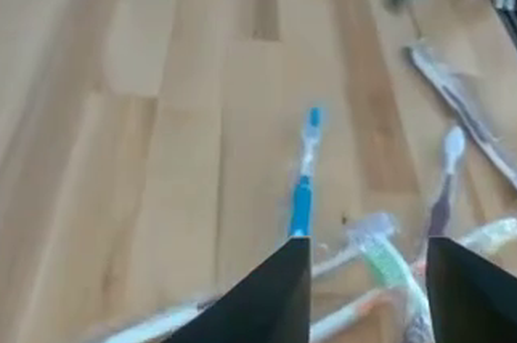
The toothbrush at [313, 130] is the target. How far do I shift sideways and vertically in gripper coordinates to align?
left 22 mm; down 43 mm
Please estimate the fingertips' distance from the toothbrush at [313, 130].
259 mm
